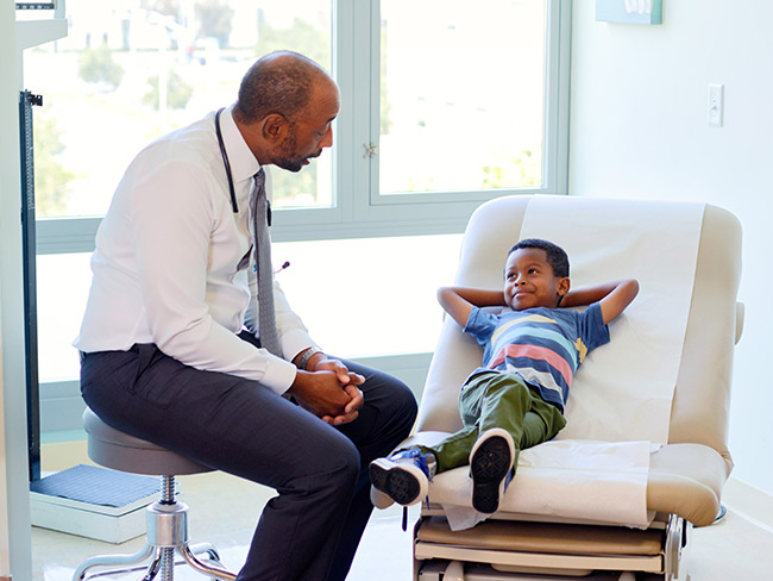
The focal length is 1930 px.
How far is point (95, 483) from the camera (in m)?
5.171
